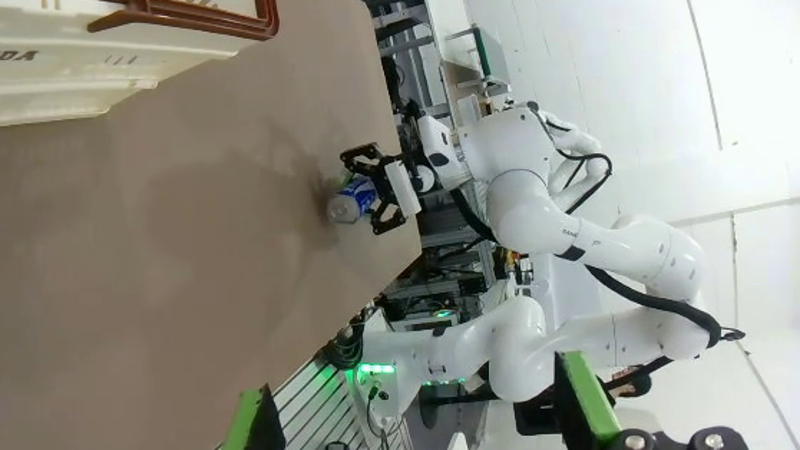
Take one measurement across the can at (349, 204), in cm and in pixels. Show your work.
Physical span ~ 8.7 cm
Edges: (333, 221), (372, 182)
Span in the image = sqrt((372 - 333)**2 + (221 - 182)**2) = 55 px
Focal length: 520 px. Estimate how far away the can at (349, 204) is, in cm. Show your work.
Distance from the camera = focal length * physical span / span in the image = 520 * 8.7 / 55 = 82.3 cm
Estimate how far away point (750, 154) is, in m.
3.90
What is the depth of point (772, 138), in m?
3.80
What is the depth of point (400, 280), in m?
3.22
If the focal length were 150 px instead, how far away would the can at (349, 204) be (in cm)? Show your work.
Distance from the camera = focal length * physical span / span in the image = 150 * 8.7 / 55 = 23.7 cm
